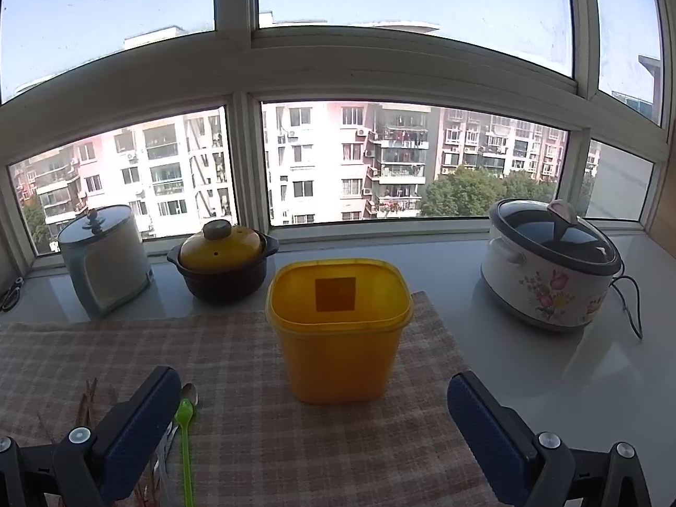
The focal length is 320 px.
From the image, the width of the yellow container is estimated at 12.1 centimetres.
Of the metal spoon near [190, 392] and the yellow container, the one in front from the camera's view is the yellow container.
Ranking the floral rice cooker and the green plastic spoon near [187, 455] by depth, the farther comes out as the floral rice cooker.
